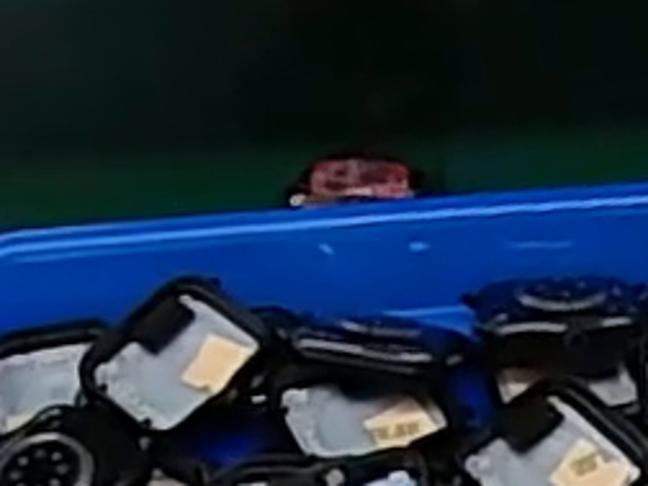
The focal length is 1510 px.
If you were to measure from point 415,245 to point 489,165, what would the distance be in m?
0.88

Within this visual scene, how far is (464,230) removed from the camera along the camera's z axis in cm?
42.8

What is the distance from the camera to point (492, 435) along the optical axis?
0.35 meters

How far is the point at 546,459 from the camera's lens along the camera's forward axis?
35.9 centimetres

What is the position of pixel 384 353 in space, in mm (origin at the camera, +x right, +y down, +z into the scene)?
(15, 27, 368)

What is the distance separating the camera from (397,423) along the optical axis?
0.37 metres

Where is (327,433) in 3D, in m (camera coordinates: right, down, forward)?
(0.001, 0.047, 0.368)

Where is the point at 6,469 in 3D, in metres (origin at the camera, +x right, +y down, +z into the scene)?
(-0.074, 0.053, 0.354)

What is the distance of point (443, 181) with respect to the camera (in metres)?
1.28

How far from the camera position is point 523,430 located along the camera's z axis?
1.177ft

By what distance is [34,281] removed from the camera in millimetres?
407

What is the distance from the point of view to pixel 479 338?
1.268ft

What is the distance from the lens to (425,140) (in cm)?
126.3

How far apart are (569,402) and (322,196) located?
136 mm

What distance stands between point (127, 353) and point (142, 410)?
0.02 metres
